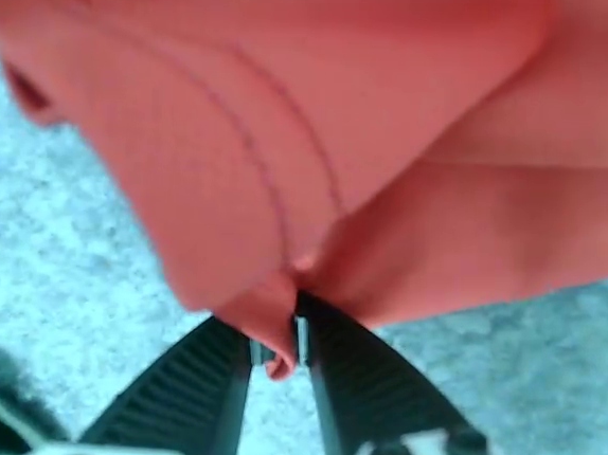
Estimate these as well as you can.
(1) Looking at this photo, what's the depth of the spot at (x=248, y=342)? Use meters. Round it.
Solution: 0.11 m
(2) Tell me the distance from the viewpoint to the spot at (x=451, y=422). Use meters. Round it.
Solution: 0.08 m
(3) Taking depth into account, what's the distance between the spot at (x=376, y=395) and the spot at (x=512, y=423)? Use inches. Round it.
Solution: 4 in
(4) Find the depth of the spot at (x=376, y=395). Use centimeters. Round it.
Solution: 9 cm
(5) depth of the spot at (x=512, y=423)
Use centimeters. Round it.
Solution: 16 cm
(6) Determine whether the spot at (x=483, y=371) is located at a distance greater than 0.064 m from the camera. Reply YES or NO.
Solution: YES
